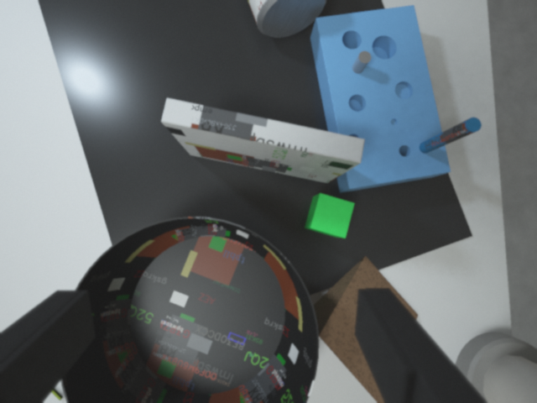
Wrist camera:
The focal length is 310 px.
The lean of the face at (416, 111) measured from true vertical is 90°.
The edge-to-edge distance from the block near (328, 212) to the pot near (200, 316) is 4.1 cm.
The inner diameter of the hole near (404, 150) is 1.2 cm.
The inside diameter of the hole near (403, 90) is 1.8 cm.
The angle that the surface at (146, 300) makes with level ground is 0°.
